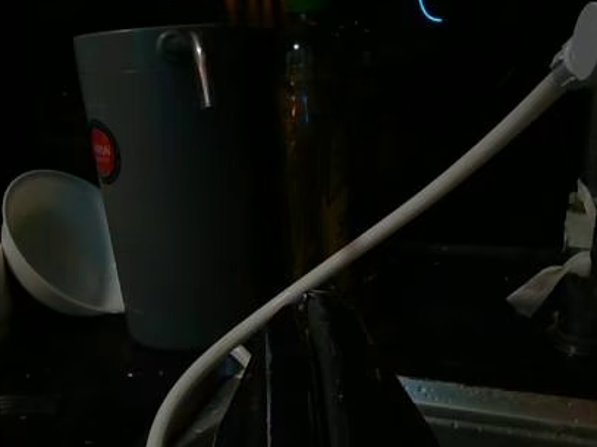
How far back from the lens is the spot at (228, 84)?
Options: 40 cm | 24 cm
40 cm
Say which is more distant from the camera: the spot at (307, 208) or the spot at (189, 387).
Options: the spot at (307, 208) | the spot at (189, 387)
the spot at (307, 208)
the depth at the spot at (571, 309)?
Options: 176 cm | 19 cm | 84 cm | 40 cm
40 cm
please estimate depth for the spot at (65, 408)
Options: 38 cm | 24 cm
38 cm
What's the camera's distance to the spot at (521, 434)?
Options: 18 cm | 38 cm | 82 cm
38 cm
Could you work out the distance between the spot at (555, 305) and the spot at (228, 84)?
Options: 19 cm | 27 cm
27 cm
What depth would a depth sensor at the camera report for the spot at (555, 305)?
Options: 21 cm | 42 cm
42 cm
